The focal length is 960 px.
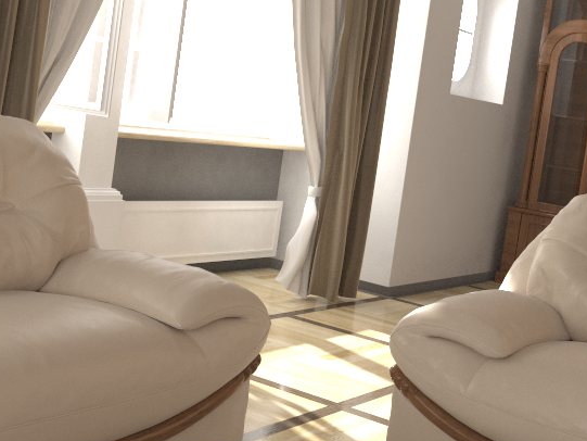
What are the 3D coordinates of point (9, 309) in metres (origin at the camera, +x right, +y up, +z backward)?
(-0.66, -0.20, -2.33)

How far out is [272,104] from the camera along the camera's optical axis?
6.04m

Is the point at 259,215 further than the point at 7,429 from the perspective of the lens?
Yes

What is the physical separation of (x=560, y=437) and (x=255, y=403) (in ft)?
4.21

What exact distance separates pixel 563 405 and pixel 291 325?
2.34 metres

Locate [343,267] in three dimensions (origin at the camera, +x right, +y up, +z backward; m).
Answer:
(0.28, -0.27, -5.47)

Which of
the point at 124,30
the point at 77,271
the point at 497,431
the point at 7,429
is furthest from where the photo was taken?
the point at 124,30

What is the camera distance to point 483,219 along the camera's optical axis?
657 cm

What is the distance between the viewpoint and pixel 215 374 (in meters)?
2.52

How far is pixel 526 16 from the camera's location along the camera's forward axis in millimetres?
6574

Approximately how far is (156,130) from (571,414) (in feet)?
10.7

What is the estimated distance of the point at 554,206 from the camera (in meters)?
6.53

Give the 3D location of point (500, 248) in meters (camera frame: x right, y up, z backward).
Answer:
(1.50, -0.20, -6.90)

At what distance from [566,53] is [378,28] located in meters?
1.84

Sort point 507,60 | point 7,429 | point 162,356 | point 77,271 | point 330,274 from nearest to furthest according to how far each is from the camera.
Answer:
point 7,429 → point 162,356 → point 77,271 → point 330,274 → point 507,60

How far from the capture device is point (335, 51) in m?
5.13

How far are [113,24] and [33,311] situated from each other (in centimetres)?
205

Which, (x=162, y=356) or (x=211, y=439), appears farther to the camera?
(x=211, y=439)

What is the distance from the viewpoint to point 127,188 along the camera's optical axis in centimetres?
510

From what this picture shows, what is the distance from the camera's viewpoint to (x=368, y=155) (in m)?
5.41

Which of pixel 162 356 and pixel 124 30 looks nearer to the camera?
pixel 162 356

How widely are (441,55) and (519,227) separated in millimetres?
1575

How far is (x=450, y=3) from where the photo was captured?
5664mm
